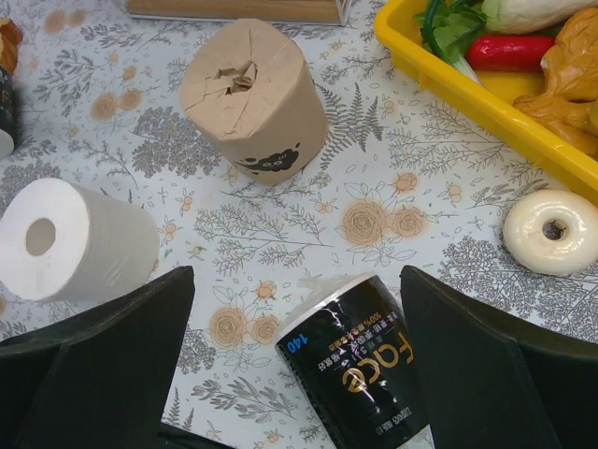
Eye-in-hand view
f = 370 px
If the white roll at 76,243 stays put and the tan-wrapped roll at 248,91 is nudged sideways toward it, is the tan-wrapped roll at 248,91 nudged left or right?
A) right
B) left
B
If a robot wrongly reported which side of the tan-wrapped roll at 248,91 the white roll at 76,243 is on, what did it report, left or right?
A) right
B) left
A
